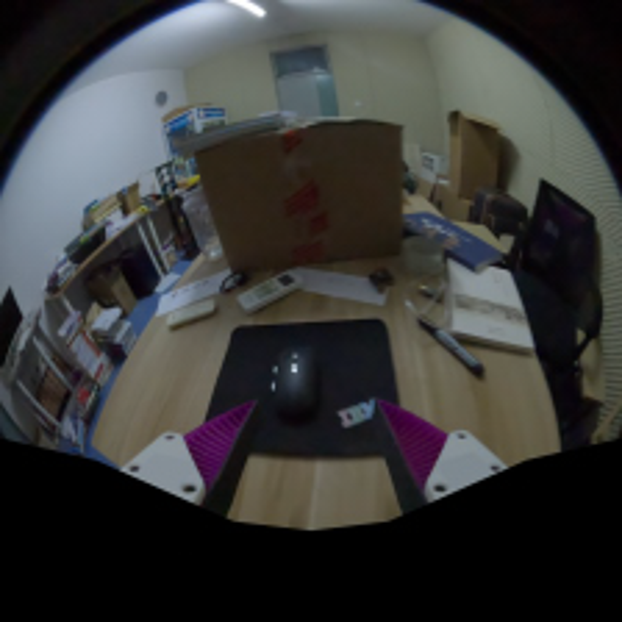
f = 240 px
### Two boxes are each made to snugly fit one item, the mouse or the large cardboard box at (326, 190). Which box is made for the mouse, the smaller box or the bigger box?
The smaller box

### If you edit the photo so the notebook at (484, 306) and the mouse trade places, would the notebook then be on the right or left of the mouse?
Left

### When sorting by increasing size, is it an error if the large cardboard box at (326, 190) comes earlier than the mouse?
Yes

### A hand reaching in from which edge of the photo is less likely to knock the notebook, right or left?
Left

